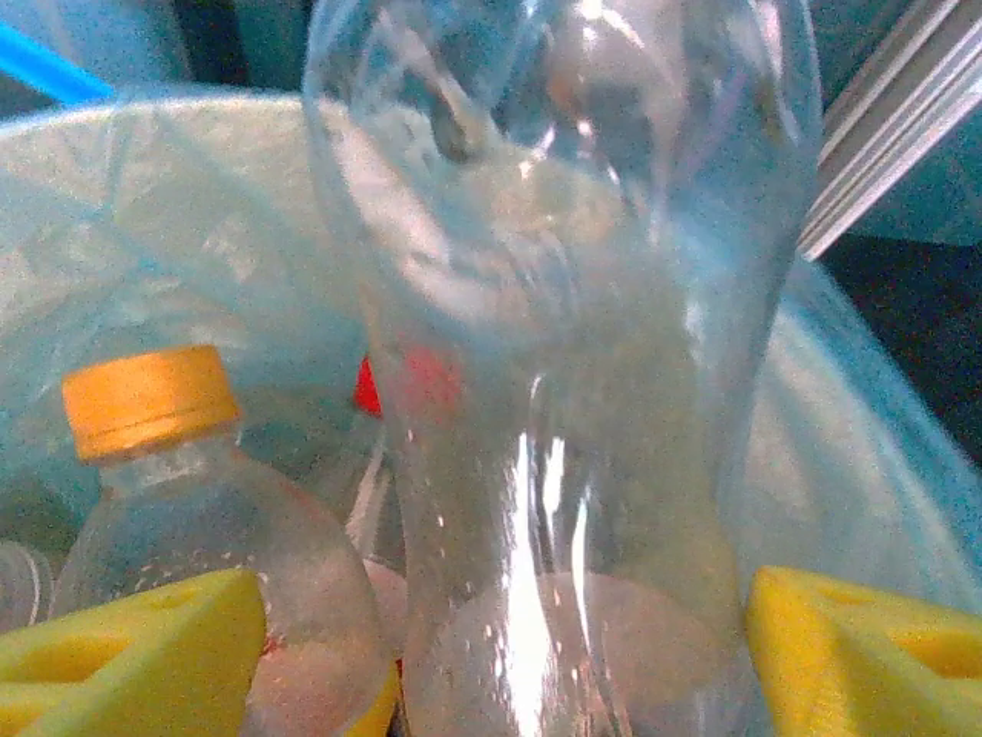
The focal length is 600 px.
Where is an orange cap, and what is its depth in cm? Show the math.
Position in the image: (164, 398)
Edges: (141, 356), (159, 446)
Span in pixels = sqrt((159 - 141)^2 + (446 - 356)^2) = 92 px
Real span ≈ 1.8 cm
Distance = focal length * real span / span in pixels = 600 * 1.8 / 92 = 11.7 cm
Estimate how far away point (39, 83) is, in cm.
21.9
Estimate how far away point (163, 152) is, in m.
0.130
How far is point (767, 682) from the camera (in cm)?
8.8
